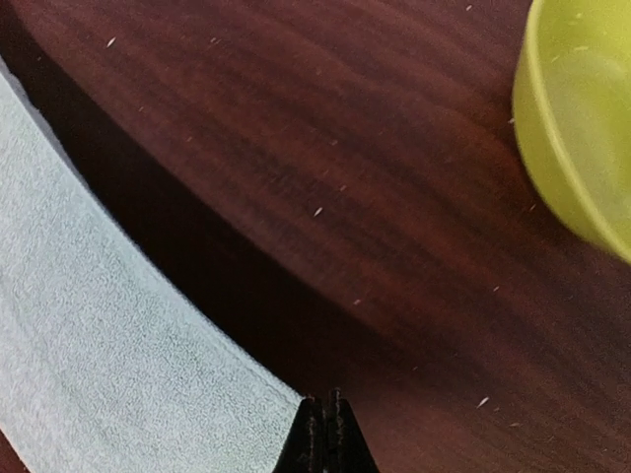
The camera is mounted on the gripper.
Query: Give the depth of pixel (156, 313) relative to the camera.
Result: 4.8 in
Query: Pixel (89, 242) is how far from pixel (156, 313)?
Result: 1.9 in
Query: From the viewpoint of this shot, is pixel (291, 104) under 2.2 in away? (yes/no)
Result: no
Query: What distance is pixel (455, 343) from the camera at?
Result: 4.8 in
